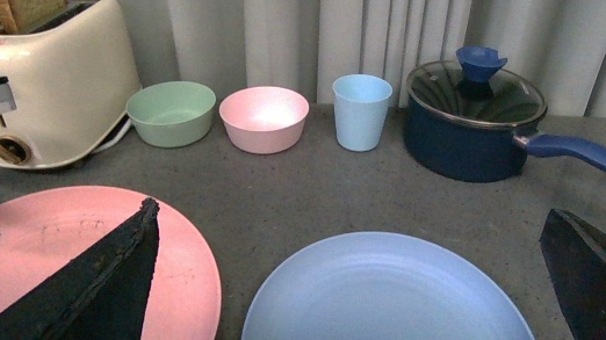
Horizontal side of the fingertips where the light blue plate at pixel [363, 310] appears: right
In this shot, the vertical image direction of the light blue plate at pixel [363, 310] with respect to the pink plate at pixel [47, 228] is down.
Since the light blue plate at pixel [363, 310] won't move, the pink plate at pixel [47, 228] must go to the right in the image to meet it.
